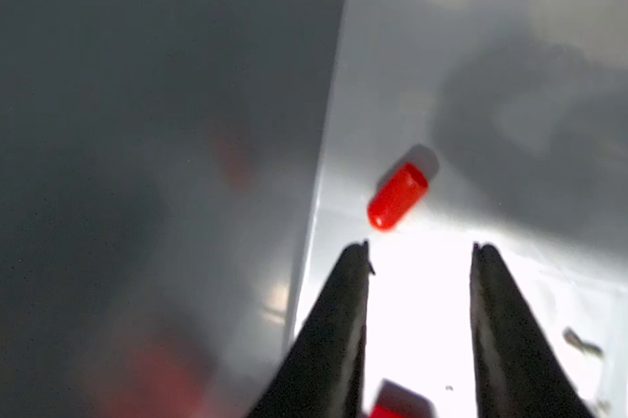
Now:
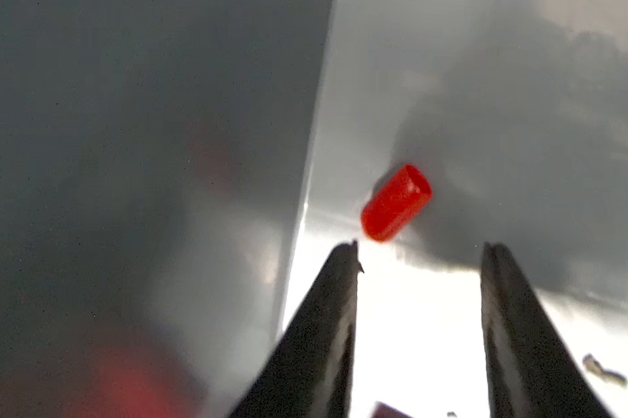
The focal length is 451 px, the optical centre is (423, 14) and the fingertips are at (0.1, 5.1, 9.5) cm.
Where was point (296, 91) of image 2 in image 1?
[311, 101]
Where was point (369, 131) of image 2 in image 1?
[375, 136]
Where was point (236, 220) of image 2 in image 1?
[249, 213]
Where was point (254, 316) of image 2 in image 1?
[270, 302]
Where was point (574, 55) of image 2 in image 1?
[548, 64]
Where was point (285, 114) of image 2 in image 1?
[303, 120]
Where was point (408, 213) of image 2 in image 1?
[408, 204]
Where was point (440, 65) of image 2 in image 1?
[435, 75]
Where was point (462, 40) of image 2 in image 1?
[453, 53]
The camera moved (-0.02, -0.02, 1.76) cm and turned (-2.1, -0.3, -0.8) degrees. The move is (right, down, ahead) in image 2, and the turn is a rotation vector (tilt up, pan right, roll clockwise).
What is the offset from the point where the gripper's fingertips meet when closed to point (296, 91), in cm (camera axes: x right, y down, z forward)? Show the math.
In image 1: (311, 101)
Lens distortion: small
Corrected for the turn = (311, 101) rotated by (2.1, 0.3, 0.8) degrees = (313, 82)
Shift in x = 313 - 296 = 17 px
Pixels from centre = 313 - 423 = -110 px
Depth = (focal length * move right - pixels from centre * move ahead) / shift = (451 * (-0.02) - (-110) * 1.76) / 17 = (-9.02 - (-193.6)) / 17 = 184.58 / 17 = 10.9 cm
Right of the camera ≈ -3.1 cm
Down from the camera ≈ 1.7 cm
Offset = (right, down, depth) - fingertips = (-3.1, 1.7, 10.9) - (0.1, 5.1, 9.5) = (-3.2, -3.4, 1.4) cm
If I closed now, would that point be between the fingertips? no
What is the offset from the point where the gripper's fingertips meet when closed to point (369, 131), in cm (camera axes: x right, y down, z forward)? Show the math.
In image 1: (375, 136)
Lens distortion: small, but non-square pixels can throw off triangulation
Depth ≈ 11.5 cm
Right of the camera ≈ -1.4 cm
Down from the camera ≈ 2.8 cm
Offset = (right, down, depth) - fingertips = (-1.4, 2.8, 11.5) - (0.1, 5.1, 9.5) = (-1.5, -2.3, 2.0) cm
If I closed now, would that point be between the fingertips? no
